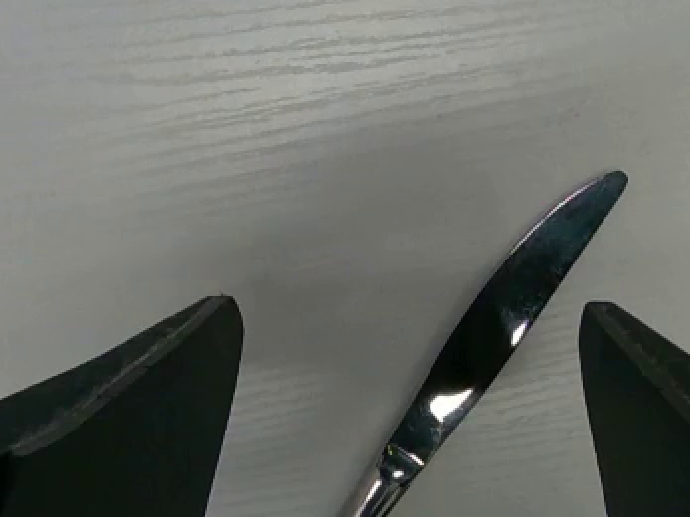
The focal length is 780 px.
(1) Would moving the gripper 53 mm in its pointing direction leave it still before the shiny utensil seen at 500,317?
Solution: no
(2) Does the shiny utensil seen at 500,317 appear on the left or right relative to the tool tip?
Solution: right
